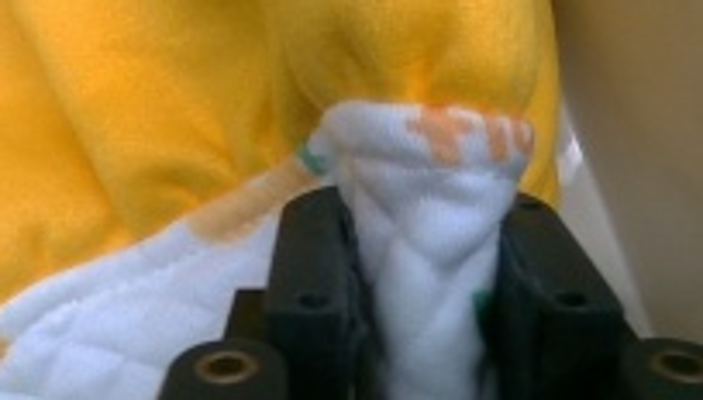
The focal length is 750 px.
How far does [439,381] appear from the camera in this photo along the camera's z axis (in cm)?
8.6

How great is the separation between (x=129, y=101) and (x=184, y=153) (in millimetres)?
26

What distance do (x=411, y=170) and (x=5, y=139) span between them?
8.0 cm

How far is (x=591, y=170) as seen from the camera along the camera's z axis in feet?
0.549

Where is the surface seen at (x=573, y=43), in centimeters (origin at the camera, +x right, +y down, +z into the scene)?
(4.7, -3.3, 16.0)

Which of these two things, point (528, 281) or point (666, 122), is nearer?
point (528, 281)

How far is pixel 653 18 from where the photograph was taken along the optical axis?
131 millimetres

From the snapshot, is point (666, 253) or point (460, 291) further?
point (666, 253)

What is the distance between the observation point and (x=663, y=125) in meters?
0.138

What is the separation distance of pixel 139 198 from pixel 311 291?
0.109 feet

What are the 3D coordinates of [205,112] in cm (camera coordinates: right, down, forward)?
(-2.0, -1.2, 10.1)

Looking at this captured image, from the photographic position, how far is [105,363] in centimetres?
10.0

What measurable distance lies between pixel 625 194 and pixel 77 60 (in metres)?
0.112

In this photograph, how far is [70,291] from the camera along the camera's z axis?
10.1 centimetres

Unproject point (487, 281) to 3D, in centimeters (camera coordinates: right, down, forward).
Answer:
(1.6, 1.0, 8.9)

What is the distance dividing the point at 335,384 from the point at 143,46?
0.227 feet

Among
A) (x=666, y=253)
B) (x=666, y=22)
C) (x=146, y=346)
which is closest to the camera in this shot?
(x=146, y=346)

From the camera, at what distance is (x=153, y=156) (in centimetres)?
10.0

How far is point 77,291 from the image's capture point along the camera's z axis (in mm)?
101

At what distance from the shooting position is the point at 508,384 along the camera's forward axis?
85 mm

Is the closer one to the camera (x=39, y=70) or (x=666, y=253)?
(x=39, y=70)

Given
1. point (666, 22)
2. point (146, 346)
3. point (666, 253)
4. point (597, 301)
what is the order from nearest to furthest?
point (597, 301)
point (146, 346)
point (666, 22)
point (666, 253)

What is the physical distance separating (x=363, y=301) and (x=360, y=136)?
0.020m
